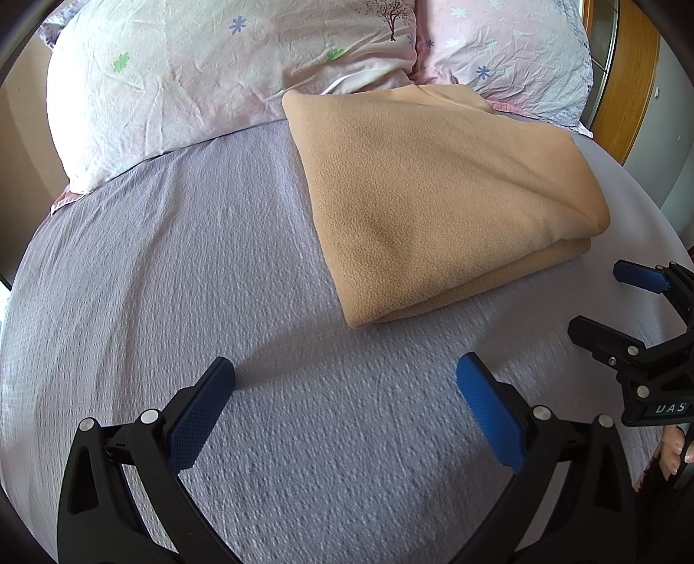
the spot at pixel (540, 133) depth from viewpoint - 13.7 centimeters
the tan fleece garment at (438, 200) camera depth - 11.8 centimeters
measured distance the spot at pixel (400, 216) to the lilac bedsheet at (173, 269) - 14.0 centimeters
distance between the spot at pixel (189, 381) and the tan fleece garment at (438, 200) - 14.9 centimeters
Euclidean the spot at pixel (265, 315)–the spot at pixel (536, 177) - 18.3 centimeters
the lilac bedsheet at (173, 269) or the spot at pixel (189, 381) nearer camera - the spot at pixel (189, 381)
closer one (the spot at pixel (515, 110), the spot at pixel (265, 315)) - the spot at pixel (265, 315)
